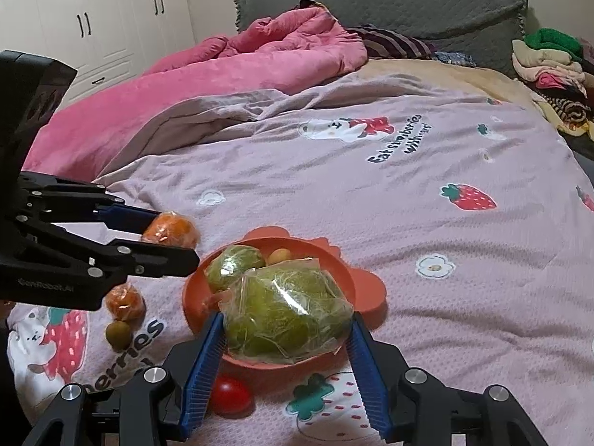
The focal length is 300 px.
From the small brown-green fruit at (119,335) to the wrapped green fruit at (288,314): what is the 3D move in camera-relative left/right, up/down and forward/back?
153 mm right, 59 mm up, 133 mm back
In the image, is the red tomato at (232,397) down or up with respect to the plate at (368,295)?
Down
Relative to the wrapped green fruit at (288,314), is the plate at (368,295) farther from or closer to the camera?
Farther
